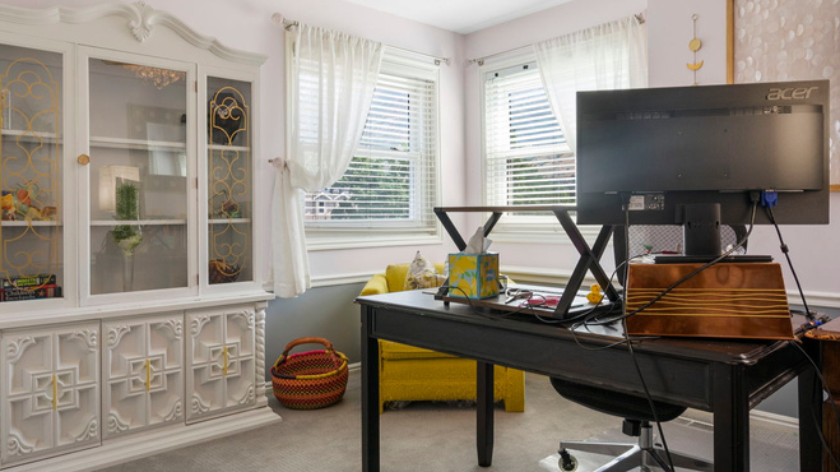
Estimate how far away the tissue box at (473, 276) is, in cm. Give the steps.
Edges: (448, 276), (499, 276)
True size ≈ 15.4 cm
Size in pixels = 499 - 448 = 51 px
Focal length ≈ 610 px
Depth = focal length * true size / size in pixels = 610 * 15.4 / 51 = 184.2 cm
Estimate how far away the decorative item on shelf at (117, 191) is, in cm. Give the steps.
Edges: (119, 165), (119, 219)
True size ≈ 25.3 cm
Size in pixels = 219 - 165 = 54 px
Depth = focal length * true size / size in pixels = 610 * 25.3 / 54 = 285.8 cm
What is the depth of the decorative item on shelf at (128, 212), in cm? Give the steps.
Edges: (127, 179), (126, 257)
True size ≈ 37.2 cm
Size in pixels = sqrt((127 - 126)^2 + (257 - 179)^2) = 78 px
Depth = focal length * true size / size in pixels = 610 * 37.2 / 78 = 290.9 cm
